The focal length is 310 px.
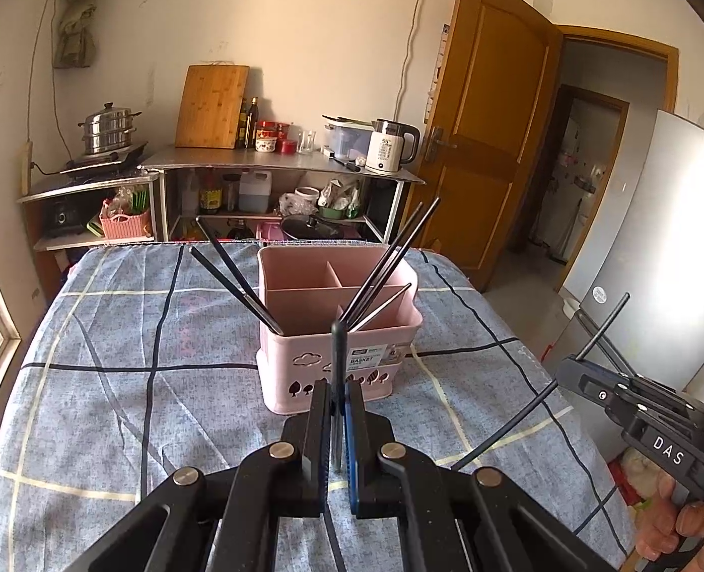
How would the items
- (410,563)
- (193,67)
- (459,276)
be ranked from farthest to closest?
(193,67), (459,276), (410,563)

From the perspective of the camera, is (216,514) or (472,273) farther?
(472,273)

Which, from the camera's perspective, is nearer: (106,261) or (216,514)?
(216,514)

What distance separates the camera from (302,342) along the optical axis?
24.9 centimetres

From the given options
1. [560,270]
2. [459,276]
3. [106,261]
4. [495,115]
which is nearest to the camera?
[106,261]

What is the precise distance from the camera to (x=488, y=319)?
514 millimetres

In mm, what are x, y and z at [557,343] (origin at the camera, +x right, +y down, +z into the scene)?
(741, 189, 920)

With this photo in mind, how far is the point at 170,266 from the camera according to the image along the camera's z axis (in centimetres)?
46.2

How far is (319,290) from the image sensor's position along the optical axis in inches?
11.09

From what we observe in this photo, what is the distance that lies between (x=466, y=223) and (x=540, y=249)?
2179 mm

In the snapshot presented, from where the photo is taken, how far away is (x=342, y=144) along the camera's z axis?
4.516 ft

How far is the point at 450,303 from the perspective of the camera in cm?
53.6

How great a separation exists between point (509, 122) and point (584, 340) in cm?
120.6

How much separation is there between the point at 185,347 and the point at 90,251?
372 mm

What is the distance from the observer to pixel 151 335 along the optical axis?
1.084ft

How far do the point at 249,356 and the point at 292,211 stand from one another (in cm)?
128.1

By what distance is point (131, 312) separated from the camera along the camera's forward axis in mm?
355

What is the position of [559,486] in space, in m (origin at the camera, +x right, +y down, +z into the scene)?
(0.259, 0.235, 0.254)

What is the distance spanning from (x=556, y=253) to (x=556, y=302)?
1.322m

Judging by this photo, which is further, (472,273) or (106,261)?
(472,273)

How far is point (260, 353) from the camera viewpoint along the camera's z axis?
1.141ft

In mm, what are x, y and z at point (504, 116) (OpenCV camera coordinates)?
(818, -920, 1334)

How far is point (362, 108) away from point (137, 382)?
1.645m
